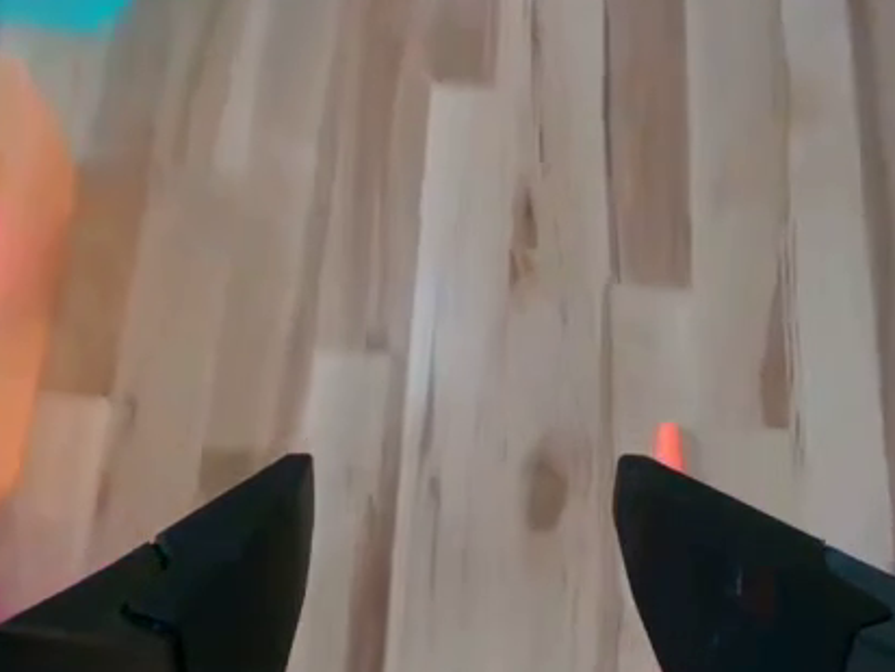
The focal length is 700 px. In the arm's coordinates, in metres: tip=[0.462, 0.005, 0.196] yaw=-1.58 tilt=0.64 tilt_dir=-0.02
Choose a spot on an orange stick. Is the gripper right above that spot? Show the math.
Orange stick: at (666, 436)
Going straight down, the gripper lands at: (437, 546)
Gap right in the picture ≈ 0.103 m
Gap up in the picture ≈ 0.047 m
Picture right, in the arm's axes = (cos(yaw), sin(yaw)) = (cos(-1.58), sin(-1.58)) = (-0.009, -1.000)
Picture up, in the arm's axes = (-sin(yaw), cos(yaw)) = (1.000, -0.009)
Move = gap right · picture right + gap up · picture up = 0.103 · (-0.009, -1.000) + 0.047 · (1.000, -0.009) = (0.046, -0.103) m
Target = tip + move = (0.462, 0.005) + (0.046, -0.103) = (0.508, -0.098) m
Length of the move = √(0.046² + (-0.103)²) = 0.113 m
Lined up (within 0.02 m)? 0.113 ≥ 0.02, so no
